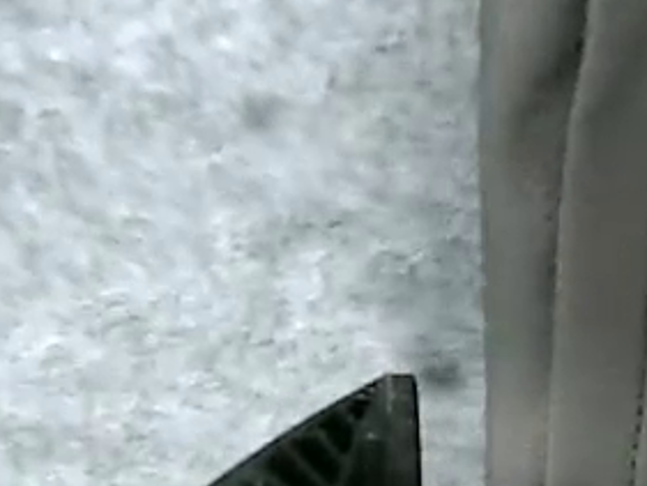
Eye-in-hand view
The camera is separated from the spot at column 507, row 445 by 125 millimetres.
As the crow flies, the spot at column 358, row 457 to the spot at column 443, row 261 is 24 millimetres.
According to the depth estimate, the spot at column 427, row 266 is 120 millimetres from the camera.
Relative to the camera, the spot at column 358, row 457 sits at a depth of 112 millimetres.
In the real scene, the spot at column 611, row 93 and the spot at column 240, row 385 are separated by 58 millimetres, point to point.
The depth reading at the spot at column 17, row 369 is 133 millimetres.
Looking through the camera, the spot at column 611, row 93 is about 103 millimetres away.
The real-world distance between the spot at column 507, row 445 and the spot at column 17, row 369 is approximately 60 millimetres.
